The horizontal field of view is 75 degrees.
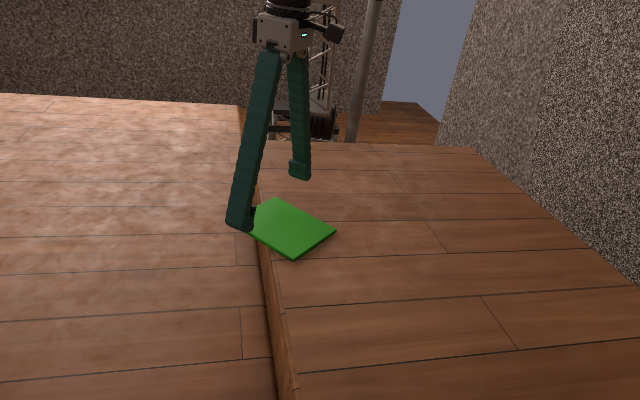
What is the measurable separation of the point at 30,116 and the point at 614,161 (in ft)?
6.735

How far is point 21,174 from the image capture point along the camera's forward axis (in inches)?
39.63

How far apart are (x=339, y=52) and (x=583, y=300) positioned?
3.281 metres

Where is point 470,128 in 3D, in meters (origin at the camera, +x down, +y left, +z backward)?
(-0.429, -0.904, -2.506)

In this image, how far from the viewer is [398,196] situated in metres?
0.948

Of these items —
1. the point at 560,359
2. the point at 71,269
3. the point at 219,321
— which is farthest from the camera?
the point at 71,269

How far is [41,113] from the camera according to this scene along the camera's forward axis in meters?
1.315

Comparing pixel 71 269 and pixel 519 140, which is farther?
pixel 519 140

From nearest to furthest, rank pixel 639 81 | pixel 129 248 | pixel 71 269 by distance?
pixel 71 269, pixel 129 248, pixel 639 81

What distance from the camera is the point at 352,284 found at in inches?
26.67

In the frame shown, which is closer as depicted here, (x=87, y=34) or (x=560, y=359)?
(x=560, y=359)

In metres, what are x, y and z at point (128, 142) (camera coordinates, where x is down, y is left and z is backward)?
(-0.168, 0.561, -1.223)

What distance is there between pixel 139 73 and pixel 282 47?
3243mm

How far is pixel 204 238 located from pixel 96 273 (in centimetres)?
21.2

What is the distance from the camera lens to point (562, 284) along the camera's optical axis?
0.749m

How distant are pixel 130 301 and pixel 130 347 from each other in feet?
0.325

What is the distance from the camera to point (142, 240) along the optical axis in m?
0.857

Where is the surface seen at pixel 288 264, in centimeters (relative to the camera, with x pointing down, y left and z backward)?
(10.8, 5.3, -69.9)

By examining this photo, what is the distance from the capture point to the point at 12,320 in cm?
65.4

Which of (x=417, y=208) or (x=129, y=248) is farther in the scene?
(x=417, y=208)

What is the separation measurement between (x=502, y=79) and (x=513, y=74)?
8.5 centimetres

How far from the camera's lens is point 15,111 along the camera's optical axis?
4.275 ft

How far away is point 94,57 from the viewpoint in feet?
10.705
